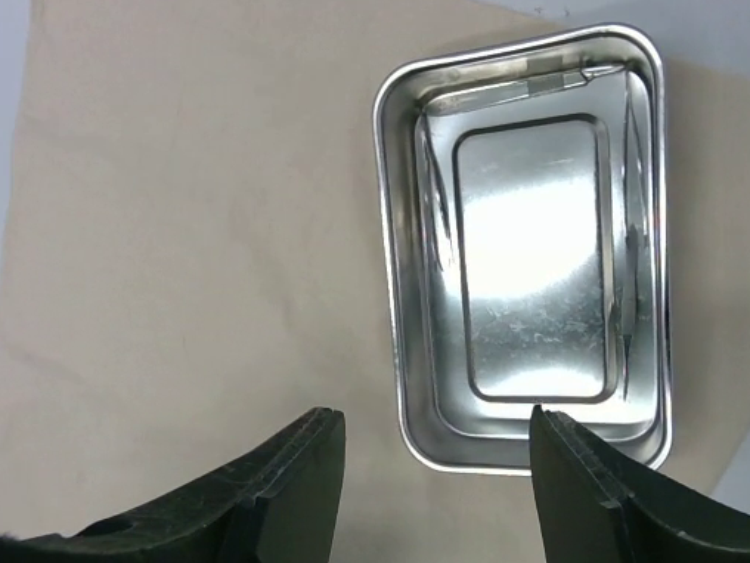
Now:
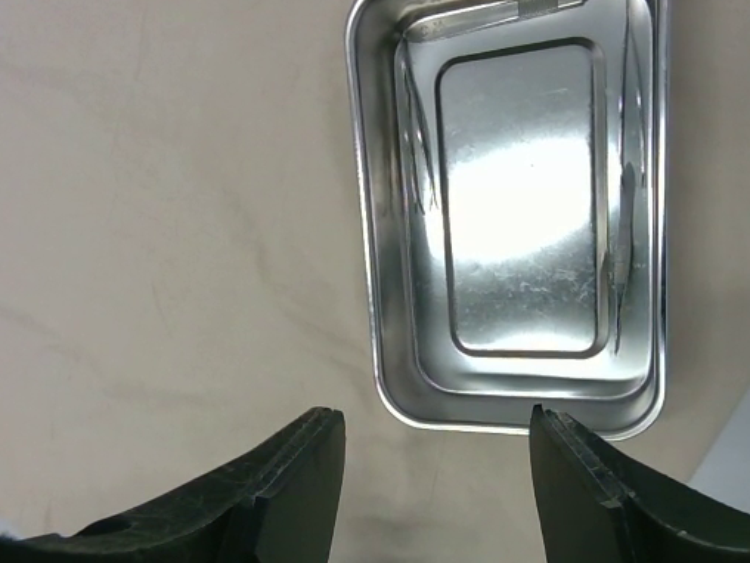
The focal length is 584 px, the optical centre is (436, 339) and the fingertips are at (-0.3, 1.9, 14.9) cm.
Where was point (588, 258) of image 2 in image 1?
[596, 311]
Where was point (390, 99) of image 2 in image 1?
[411, 167]
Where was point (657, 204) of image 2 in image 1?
[659, 261]
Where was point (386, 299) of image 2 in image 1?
[409, 348]
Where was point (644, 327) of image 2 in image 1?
[650, 373]
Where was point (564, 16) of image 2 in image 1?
[569, 95]
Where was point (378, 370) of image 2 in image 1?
[402, 415]
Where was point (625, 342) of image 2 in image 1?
[632, 387]
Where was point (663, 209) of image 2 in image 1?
[665, 265]
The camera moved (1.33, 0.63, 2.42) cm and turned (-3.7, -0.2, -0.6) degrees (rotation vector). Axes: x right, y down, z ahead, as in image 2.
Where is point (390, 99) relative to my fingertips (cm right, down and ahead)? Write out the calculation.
Same point in image 1: (411, 167)
Lens distortion: small
With the camera's turn undone = (411, 167) rotated by (3.7, 0.2, 0.6) degrees = (415, 125)
Disparity in y = 125 - 99 = 26 px
Pixels from centre = 125 - 339 = -214 px
Depth = (focal length × move down - pixels from centre × move ahead) / disparity = (584 × 0.63 - (-214) × 2.42) / 26 = (367.92 - (-517.88)) / 26 = 885.8 / 26 = 34.1 cm
Right of the camera = (x - centre x) × depth / focal length = (390 - 436) × 34.1 / 584 = -2.7 cm
Down from the camera = (y - centre y) × depth / focal length = (99 - 339) × 34.1 / 584 = -14.0 cm
Offset = (right, down, depth) - fingertips = (-2.7, -14.0, 34.1) - (-0.3, 1.9, 14.9) = (-2.4, -15.9, 19.2) cm
Between the fingers? no
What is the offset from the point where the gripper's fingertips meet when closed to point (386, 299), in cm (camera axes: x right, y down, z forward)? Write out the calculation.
Same point in image 1: (409, 348)
Lens distortion: small
With the camera's turn undone = (409, 348) rotated by (3.7, 0.2, 0.6) degrees = (411, 310)
Disparity in x = 411 - 386 = 25 px
Pixels from centre = 411 - 436 = -25 px
Depth = (focal length × move right - pixels from centre × move ahead) / disparity = (584 × 1.33 - (-25) × 2.42) / 25 = (776.72 - (-60.5)) / 25 = 837.22 / 25 = 33.5 cm
Right of the camera = (x - centre x) × depth / focal length = (386 - 436) × 33.5 / 584 = -2.9 cm
Down from the camera = (y - centre y) × depth / focal length = (299 - 339) × 33.5 / 584 = -2.3 cm
Offset = (right, down, depth) - fingertips = (-2.9, -2.3, 33.5) - (-0.3, 1.9, 14.9) = (-2.6, -4.2, 18.6) cm
Between the fingers? no
